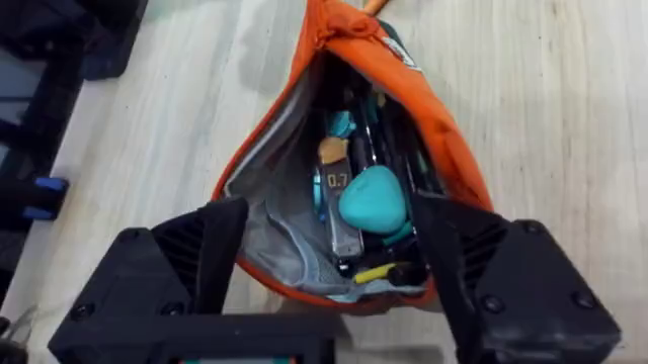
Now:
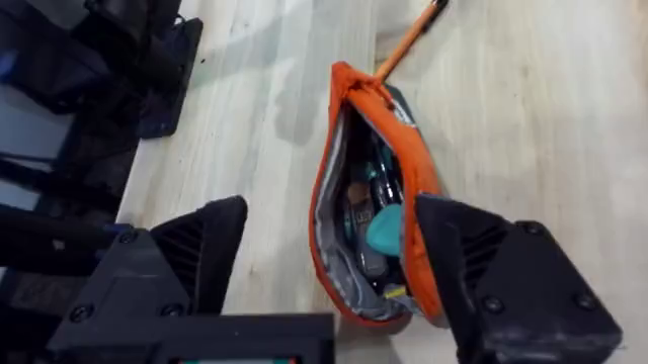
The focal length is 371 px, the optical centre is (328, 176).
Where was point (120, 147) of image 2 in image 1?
hidden
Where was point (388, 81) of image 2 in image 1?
[380, 16]
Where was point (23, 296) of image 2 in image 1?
out of view
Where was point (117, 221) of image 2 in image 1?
[52, 175]
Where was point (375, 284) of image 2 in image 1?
[345, 267]
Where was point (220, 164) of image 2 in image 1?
[172, 112]
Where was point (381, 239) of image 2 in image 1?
[356, 209]
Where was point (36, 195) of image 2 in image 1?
[5, 148]
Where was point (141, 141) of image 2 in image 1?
[84, 82]
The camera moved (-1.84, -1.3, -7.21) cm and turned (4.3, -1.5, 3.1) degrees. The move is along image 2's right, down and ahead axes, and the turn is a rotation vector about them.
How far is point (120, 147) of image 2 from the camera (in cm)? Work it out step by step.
Same point in image 1: hidden, so can't triangulate
Depth ≈ 206.3 cm
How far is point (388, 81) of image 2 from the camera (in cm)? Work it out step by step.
Same point in image 1: (380, 16)
Lens distortion: small
Without the rotation = (380, 16) rotated by (-4.3, 1.5, -3.1) degrees = (381, 45)
Parallax in y = 45 - 81 = -36 px
Pixels from centre = 45 - 176 = -131 px
Depth = (focal length · move down - pixels from centre · move ahead) / parallax = (371 · (-1.3) - (-131) · (-7.21)) / (-36) = (-482.3 - 944.51) / (-36) = -1426.81 / (-36) = 39.6 cm
